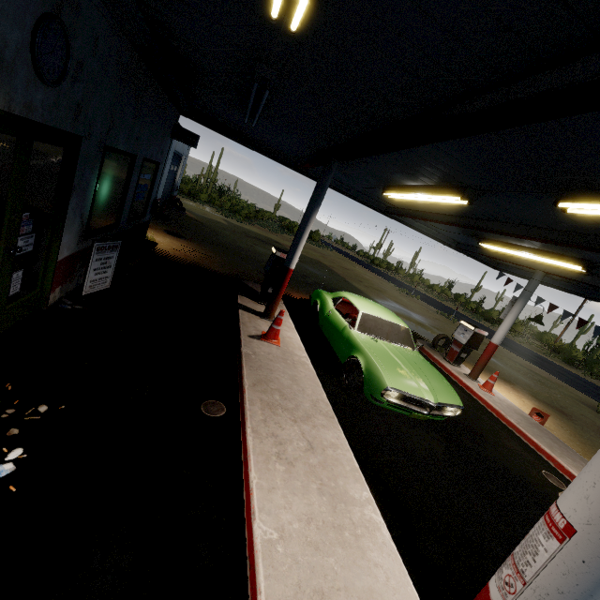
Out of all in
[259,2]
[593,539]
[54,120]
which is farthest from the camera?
[54,120]

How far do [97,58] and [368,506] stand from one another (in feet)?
20.2

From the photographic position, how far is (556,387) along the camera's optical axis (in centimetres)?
1446

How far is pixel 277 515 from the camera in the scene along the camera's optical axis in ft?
9.15

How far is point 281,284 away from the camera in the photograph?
705 centimetres

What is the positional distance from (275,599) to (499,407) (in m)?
8.43

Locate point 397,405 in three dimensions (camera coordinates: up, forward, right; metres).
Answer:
(-1.80, 5.13, 1.67)

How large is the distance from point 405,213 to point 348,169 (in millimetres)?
2980

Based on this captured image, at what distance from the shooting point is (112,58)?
4004mm

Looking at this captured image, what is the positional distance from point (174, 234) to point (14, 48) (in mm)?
10789

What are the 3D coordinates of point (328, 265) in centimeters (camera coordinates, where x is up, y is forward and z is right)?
(303, 2655, 253)

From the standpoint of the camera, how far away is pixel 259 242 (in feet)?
74.4

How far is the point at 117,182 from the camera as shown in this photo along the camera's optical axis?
19.2 ft

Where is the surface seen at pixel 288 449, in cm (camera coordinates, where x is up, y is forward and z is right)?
(-180, 361, -14)

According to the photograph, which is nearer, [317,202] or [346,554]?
[346,554]

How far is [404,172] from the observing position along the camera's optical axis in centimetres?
593

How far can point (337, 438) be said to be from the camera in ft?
13.8

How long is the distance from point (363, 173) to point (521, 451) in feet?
24.5

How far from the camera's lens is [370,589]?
8.27 ft

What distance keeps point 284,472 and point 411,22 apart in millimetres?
4162

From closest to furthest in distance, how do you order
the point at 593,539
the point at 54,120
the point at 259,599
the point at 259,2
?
1. the point at 593,539
2. the point at 259,599
3. the point at 259,2
4. the point at 54,120

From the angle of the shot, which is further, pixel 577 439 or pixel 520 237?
pixel 577 439
